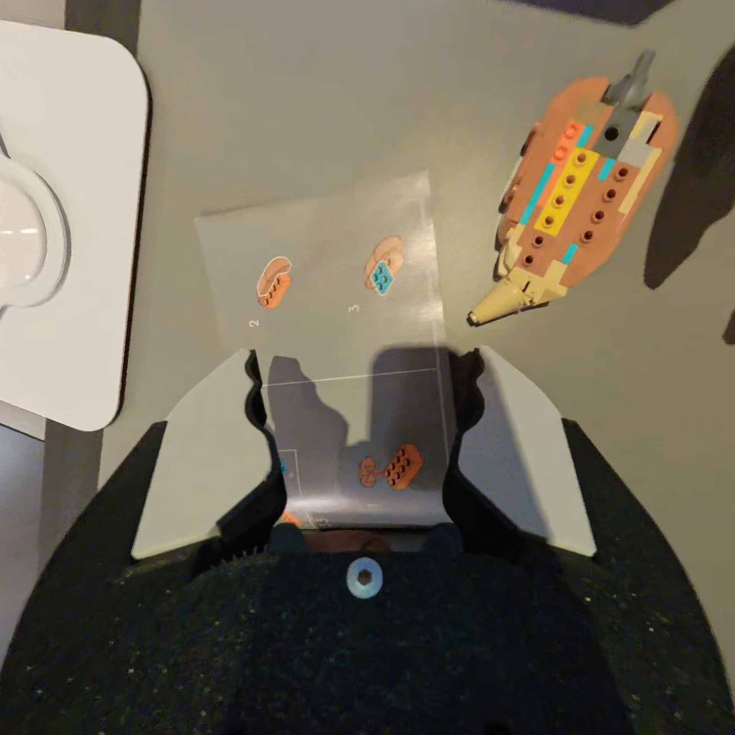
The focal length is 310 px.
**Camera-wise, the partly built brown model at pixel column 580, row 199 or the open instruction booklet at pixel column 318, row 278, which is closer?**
the partly built brown model

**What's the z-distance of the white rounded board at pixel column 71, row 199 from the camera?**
0.181 metres

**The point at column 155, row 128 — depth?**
0.169 metres

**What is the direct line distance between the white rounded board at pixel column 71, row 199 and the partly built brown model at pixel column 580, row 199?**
0.266 metres

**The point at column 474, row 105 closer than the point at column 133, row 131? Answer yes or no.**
yes

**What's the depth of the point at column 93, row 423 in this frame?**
0.205 metres

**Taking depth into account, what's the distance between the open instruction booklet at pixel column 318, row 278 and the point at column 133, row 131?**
0.129 metres

